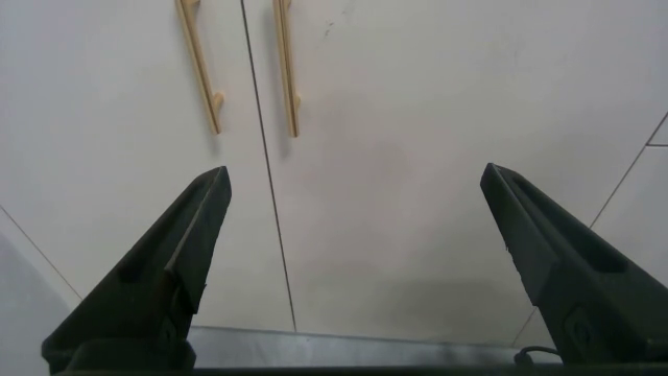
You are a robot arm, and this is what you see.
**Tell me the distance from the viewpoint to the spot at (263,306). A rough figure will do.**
61 centimetres

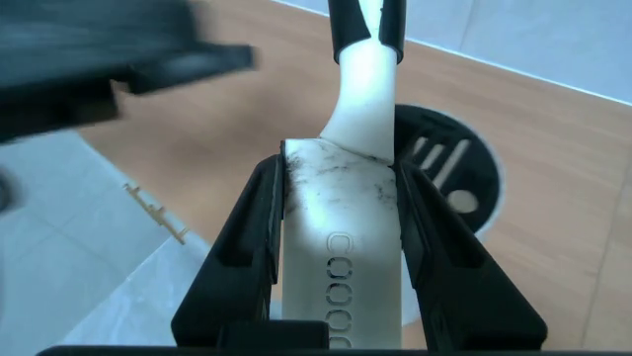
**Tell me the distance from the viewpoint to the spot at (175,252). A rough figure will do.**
139 centimetres

